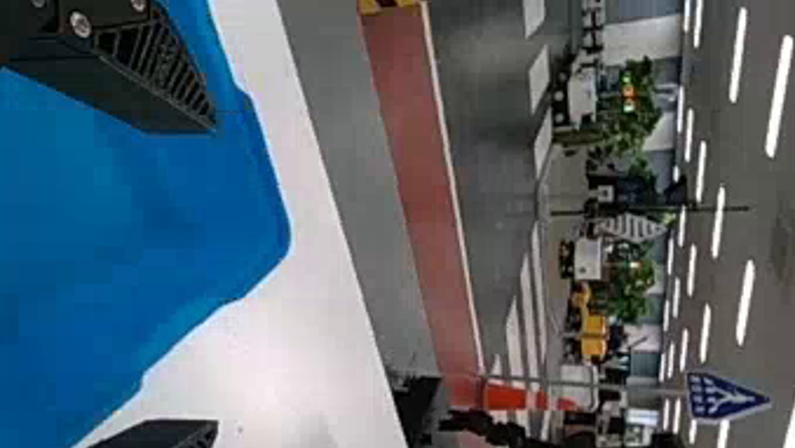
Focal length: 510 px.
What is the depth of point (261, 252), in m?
0.37
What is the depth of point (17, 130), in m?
0.28
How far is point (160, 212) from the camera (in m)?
0.37
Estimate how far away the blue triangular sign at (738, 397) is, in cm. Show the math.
Physical span ≈ 51.0 cm
Edge pixels: (688, 397), (768, 397)
Span in the image = 768 - 688 = 80 px
Distance = focal length * physical span / span in the image = 510 * 51.0 / 80 = 325.1 cm
